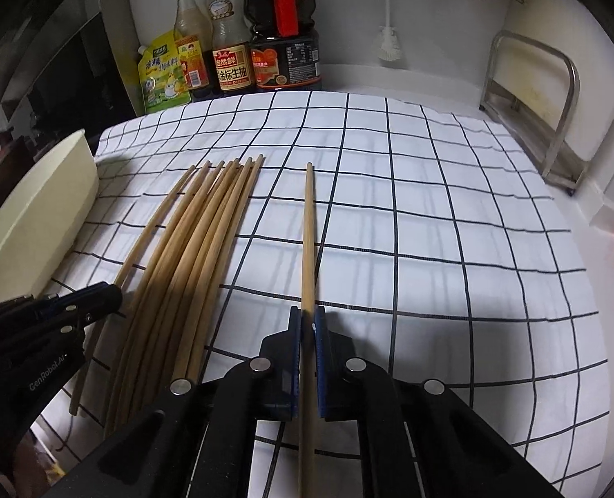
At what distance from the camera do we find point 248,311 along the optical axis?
134mm

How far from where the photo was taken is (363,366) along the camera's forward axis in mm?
72

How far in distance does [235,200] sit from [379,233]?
109 mm

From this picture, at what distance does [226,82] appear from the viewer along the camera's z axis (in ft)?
1.057

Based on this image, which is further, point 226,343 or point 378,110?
point 378,110

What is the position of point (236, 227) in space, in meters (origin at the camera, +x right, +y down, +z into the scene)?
(-0.049, -0.015, 0.171)

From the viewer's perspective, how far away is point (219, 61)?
0.293 m

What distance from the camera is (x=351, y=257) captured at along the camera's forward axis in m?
0.151

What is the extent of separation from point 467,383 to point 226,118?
35.9 centimetres

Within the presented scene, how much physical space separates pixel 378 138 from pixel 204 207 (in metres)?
0.179

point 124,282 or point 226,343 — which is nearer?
point 226,343

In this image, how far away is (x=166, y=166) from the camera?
242 mm

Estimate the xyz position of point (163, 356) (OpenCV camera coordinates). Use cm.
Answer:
(-8.1, 6.0, 11.6)

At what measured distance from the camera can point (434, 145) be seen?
22.0 cm

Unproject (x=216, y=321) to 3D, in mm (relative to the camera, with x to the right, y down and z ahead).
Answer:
(-51, 41, 131)

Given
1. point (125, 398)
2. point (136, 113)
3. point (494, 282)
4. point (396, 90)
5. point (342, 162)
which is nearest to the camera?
point (125, 398)

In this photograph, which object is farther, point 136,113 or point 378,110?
point 136,113

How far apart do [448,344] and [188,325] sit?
0.472ft

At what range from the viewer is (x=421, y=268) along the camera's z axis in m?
0.142

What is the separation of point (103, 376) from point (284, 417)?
0.139 m

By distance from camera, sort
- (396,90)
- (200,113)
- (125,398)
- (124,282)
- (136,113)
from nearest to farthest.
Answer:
1. (125,398)
2. (124,282)
3. (200,113)
4. (396,90)
5. (136,113)

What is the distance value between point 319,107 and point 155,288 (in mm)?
257

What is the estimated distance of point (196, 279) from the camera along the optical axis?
0.145 m
